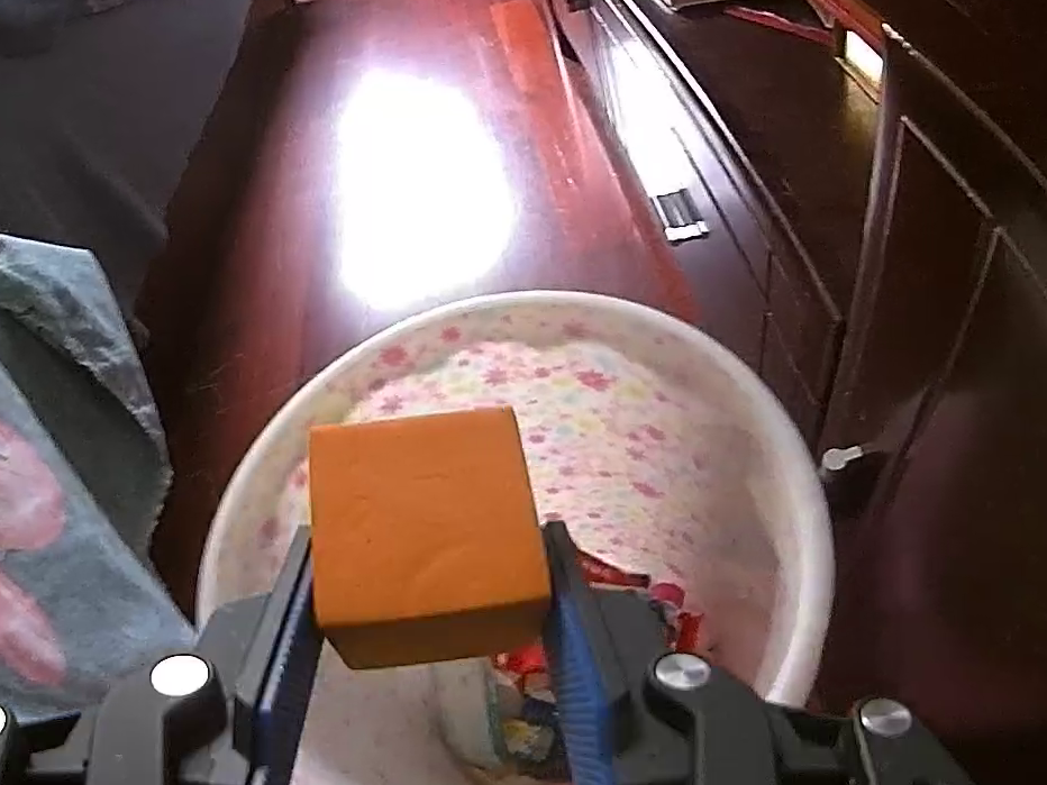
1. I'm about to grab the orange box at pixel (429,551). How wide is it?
Something like 3.5 centimeters.
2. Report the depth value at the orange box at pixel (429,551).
About 10.1 centimeters.
